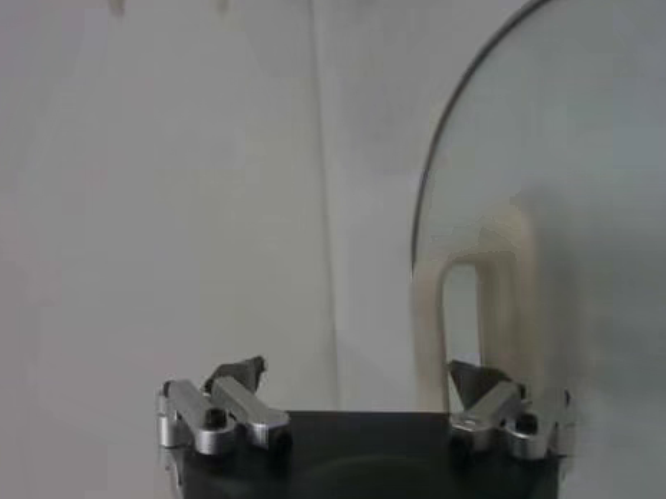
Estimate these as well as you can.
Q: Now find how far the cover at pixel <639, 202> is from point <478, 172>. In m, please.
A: 0.111
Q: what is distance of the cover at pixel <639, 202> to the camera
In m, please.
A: 0.179
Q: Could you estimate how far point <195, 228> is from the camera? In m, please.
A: 0.525
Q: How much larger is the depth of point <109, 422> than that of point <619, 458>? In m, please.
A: 0.316
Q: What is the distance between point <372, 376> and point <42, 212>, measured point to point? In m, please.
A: 0.378
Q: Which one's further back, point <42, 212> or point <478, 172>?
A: point <42, 212>
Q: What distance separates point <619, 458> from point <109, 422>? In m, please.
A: 0.493
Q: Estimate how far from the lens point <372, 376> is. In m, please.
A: 0.473
